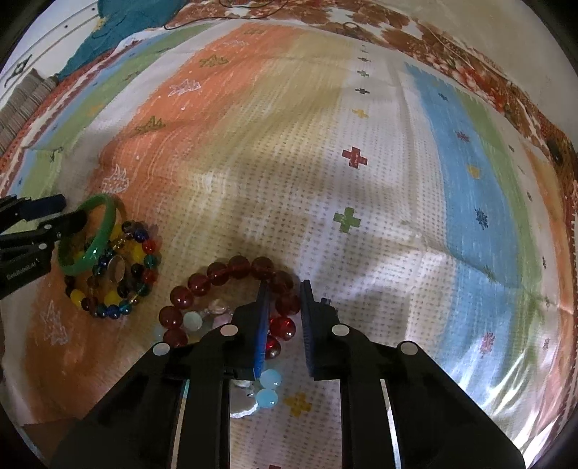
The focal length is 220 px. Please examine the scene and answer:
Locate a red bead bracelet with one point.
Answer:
[217,271]

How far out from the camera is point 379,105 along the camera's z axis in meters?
0.19

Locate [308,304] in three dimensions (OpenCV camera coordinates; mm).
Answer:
(9, 31, 97)

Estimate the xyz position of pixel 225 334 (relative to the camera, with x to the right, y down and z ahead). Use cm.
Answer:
(-2.3, 3.6, 7.4)

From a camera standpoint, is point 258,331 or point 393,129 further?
point 393,129

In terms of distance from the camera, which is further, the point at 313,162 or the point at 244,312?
the point at 313,162

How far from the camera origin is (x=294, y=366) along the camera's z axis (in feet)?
0.34

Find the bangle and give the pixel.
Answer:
[105, 231]

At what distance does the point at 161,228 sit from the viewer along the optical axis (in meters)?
0.13

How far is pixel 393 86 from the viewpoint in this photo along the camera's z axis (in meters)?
0.21

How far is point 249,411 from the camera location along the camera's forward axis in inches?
3.52

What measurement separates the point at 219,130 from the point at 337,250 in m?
0.13

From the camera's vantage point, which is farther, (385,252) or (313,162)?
(313,162)

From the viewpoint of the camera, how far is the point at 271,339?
10.5cm

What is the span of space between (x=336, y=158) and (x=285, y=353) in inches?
5.23

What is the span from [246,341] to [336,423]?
0.262ft

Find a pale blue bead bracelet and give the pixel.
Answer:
(269,381)

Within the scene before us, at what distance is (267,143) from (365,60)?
0.25 meters

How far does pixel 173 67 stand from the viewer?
0.670 ft

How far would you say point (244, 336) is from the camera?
7.7cm
